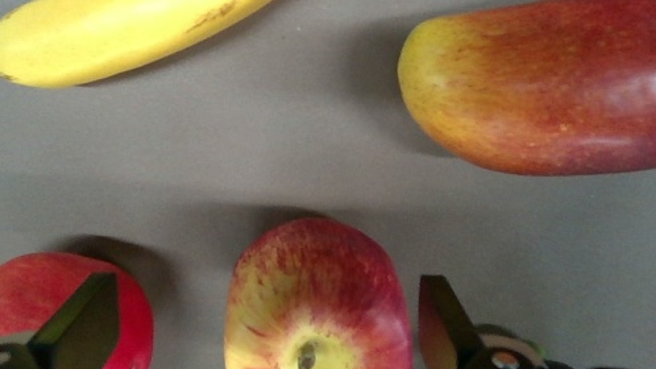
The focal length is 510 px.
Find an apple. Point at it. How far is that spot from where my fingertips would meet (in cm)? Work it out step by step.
Where the fingertips would meet: at (268, 302), depth ≈ 16.4 cm
Apple: at (318, 344), depth ≈ 16.8 cm
Ahead = object depth - fingertip depth = 16.8 - 16.4 = 0.4 cm
Right of the fingertips ≈ 1.6 cm
Down from the fingertips ≈ 1.5 cm
Distance = √(ahead² + right² + down²) = √(0.4² + 1.6² + 1.5²) = 2.2 cm
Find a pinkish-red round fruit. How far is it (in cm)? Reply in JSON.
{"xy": [20, 294], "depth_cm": 18.3}
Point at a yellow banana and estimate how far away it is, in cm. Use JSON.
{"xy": [125, 19], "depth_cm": 18.3}
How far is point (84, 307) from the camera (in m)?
0.128
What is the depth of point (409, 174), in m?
0.222
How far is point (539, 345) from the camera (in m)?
0.229
